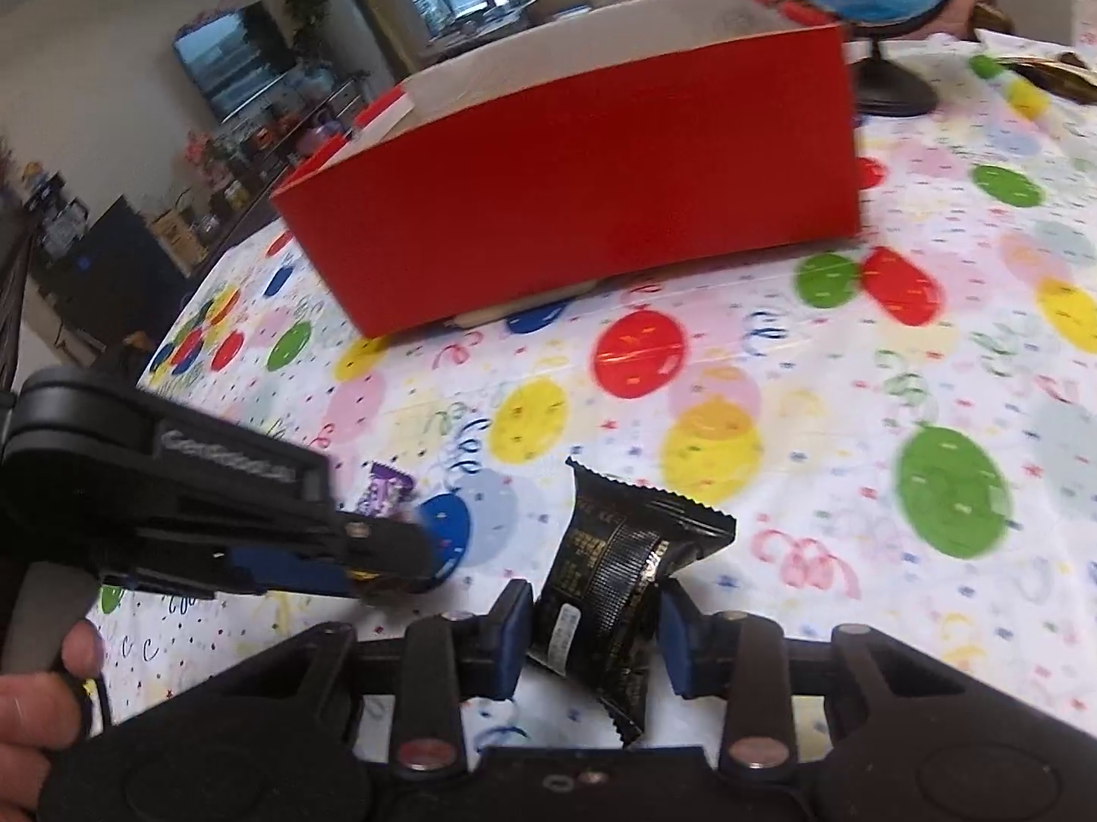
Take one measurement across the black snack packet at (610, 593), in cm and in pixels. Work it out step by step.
Real size ≈ 5.2 cm
Endpoints: (575, 678), (654, 488)
Apparent size = sqrt((654 - 575)^2 + (678 - 488)^2) = 206 px
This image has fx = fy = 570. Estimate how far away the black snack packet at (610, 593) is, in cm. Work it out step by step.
Depth = focal length * real size / apparent size = 570 * 5.2 / 206 = 14.4 cm
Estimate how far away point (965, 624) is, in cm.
14.3
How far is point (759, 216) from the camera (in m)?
0.235
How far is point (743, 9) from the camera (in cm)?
29.5
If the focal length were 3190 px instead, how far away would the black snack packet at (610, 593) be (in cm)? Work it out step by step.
Depth = focal length * real size / apparent size = 3190 * 5.2 / 206 = 80.5 cm
